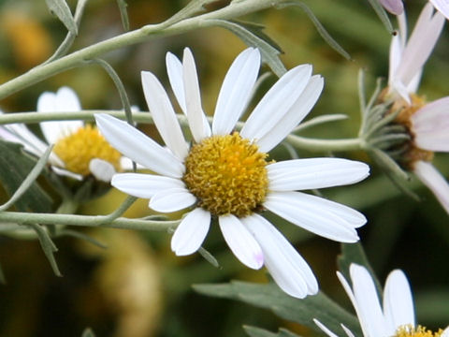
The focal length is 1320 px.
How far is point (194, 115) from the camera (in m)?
0.223
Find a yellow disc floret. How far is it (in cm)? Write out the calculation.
Position in the image: (226, 175)
Edges: (191, 149), (262, 201)
Span in pixels = sqrt((262 - 191)^2 + (201 - 149)^2) = 88 px
Physical span: about 1.5 cm
Distance from the camera = focal length * physical span / span in pixels = 1320 * 1.5 / 88 = 22.5 cm
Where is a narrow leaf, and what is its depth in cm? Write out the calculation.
Position in the image: (255, 41)
Edges: (213, 19), (285, 69)
Span in pixels = sqrt((285 - 213)^2 + (69 - 19)^2) = 88 px
Physical span: about 1.5 cm
Distance from the camera = focal length * physical span / span in pixels = 1320 * 1.5 / 88 = 22.5 cm
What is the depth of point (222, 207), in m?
0.224
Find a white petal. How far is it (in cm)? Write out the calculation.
Position in the image: (314, 173)
Edges: (268, 176), (369, 169)
Span in pixels = sqrt((369 - 268)^2 + (176 - 169)^2) = 101 px
Physical span: about 1.7 cm
Distance from the camera = focal length * physical span / span in pixels = 1320 * 1.7 / 101 = 22.2 cm
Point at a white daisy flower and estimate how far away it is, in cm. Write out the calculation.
Position in the image: (238, 168)
Edges: (142, 83), (355, 241)
Span in pixels = sqrt((355 - 142)^2 + (241 - 83)^2) = 265 px
Physical span: about 4.5 cm
Distance from the camera = focal length * physical span / span in pixels = 1320 * 4.5 / 265 = 22.4 cm
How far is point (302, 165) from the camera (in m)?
0.228
